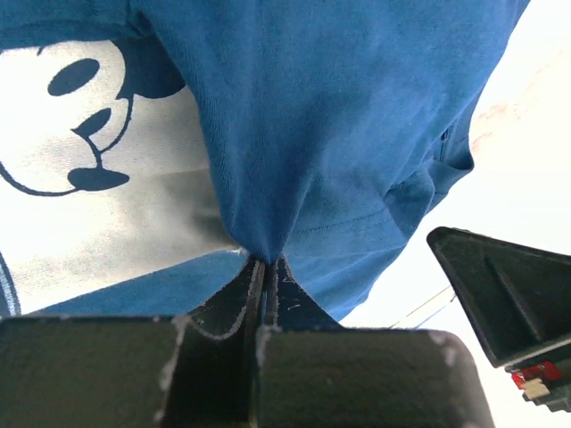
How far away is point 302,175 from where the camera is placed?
141 millimetres

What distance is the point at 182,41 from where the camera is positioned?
88 millimetres

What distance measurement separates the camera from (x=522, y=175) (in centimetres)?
39.6

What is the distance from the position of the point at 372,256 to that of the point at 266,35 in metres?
0.177

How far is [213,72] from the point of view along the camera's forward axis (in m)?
0.098

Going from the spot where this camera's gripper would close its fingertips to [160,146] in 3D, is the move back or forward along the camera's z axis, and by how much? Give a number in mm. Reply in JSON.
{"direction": "back", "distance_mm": 36}

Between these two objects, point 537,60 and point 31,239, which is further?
point 537,60

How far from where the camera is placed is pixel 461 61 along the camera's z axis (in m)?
0.161

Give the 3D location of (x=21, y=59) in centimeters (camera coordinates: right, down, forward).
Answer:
(-6.1, -3.6, 8.0)

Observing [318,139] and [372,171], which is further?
[372,171]

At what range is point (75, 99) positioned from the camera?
3.60 inches

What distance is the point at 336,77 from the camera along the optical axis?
0.437 feet

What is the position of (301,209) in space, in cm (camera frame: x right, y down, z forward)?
(0.7, -0.3, 15.1)

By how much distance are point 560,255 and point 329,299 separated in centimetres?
14.1

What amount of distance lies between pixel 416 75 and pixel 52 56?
0.456 ft

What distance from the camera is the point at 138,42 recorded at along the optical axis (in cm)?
9.2

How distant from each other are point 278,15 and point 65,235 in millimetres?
98

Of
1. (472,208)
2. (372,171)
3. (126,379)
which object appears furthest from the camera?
(472,208)

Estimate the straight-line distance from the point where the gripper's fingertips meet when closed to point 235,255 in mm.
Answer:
23

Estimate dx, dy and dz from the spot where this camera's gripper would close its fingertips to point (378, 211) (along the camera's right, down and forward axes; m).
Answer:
(0.051, -0.020, 0.018)

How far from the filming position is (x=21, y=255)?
10.8cm

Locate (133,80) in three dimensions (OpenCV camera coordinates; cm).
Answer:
(-4.2, -3.8, 9.7)

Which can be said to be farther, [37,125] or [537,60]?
[537,60]

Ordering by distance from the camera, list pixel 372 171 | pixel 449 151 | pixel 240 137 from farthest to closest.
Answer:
pixel 449 151, pixel 372 171, pixel 240 137

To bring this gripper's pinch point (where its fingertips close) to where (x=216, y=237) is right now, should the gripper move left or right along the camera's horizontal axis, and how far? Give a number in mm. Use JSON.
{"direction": "left", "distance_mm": 24}

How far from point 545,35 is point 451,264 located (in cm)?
16.8
